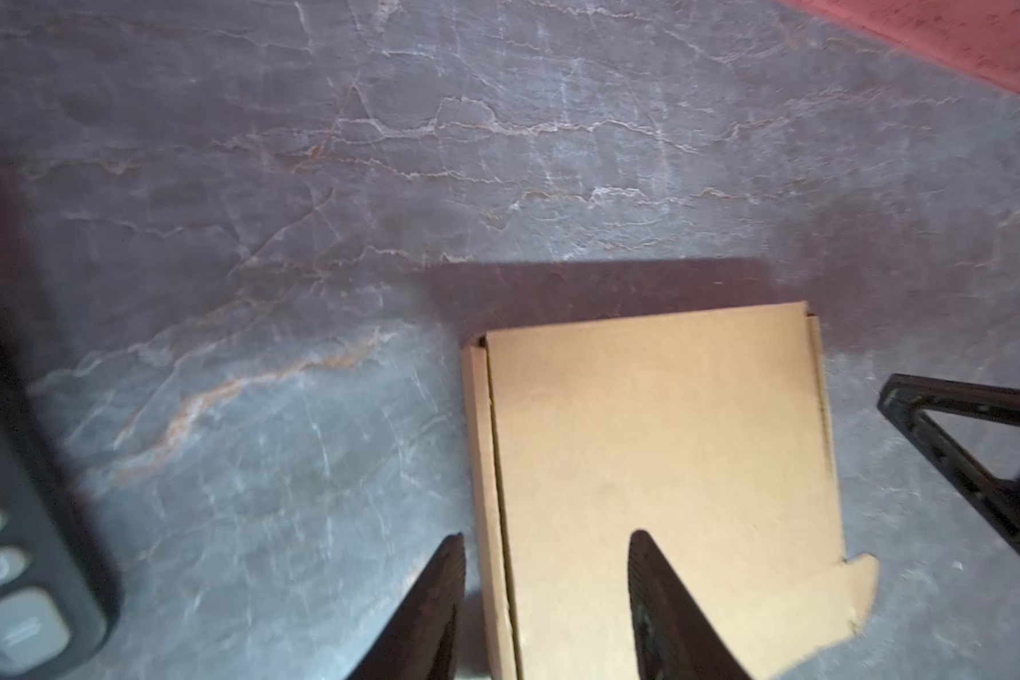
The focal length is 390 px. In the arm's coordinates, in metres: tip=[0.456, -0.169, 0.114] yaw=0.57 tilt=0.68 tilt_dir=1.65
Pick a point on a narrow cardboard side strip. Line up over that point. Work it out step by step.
Narrow cardboard side strip: pixel (476, 360)
Spot straight below the gripper: (484, 490)
Gap right in the image ≈ -0.005 m
Gap up in the image ≈ 0.048 m
Image right, in the arm's axes = (cos(yaw), sin(yaw)) = (cos(0.57), sin(0.57)) = (0.842, 0.540)
Image up, in the arm's axes = (-sin(yaw), cos(yaw)) = (-0.540, 0.842)
Move = gap right × image right + gap up × image up = -0.005 × (0.842, 0.540) + 0.048 × (-0.540, 0.842) = (-0.030, 0.038) m
New position = tip + move = (0.456, -0.169) + (-0.030, 0.038) = (0.426, -0.131) m
Length of the move = √((-0.030)² + 0.038²) = 0.048 m
Lined up to begin with (within 0.02 m)? 0.048 ≥ 0.02, so no
